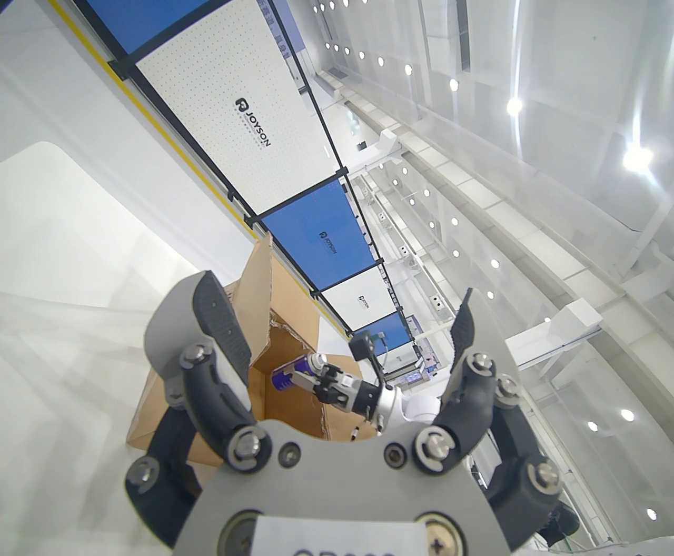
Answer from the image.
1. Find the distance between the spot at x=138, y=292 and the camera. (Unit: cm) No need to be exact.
43
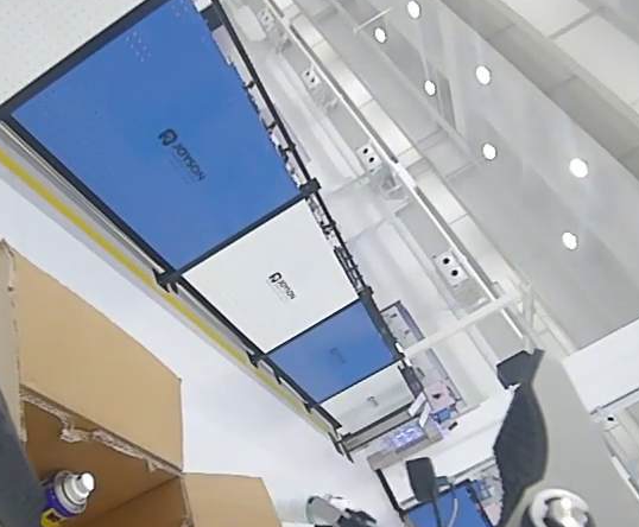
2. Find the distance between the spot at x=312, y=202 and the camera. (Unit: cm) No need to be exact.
372
